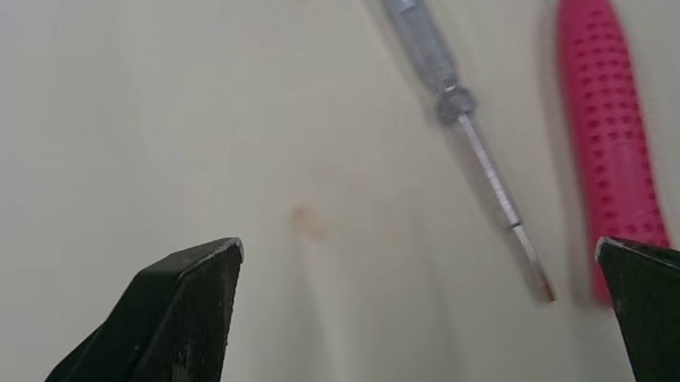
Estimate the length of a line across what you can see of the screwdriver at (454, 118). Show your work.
Physical size ~ 1.1 cm
Opposite edges: (444, 124), (475, 109)
Size in pixels = sqrt((475 - 444)**2 + (124 - 109)**2) = 34 px
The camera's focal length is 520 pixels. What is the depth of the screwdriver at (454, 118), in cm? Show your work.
Distance from the camera = focal length * physical size / size in pixels = 520 * 1.1 / 34 = 16.8 cm
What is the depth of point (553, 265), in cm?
15.4
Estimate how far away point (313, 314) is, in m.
0.150
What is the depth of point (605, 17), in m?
0.161
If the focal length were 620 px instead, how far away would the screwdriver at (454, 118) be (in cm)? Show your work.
Distance from the camera = focal length * physical size / size in pixels = 620 * 1.1 / 34 = 20.1 cm
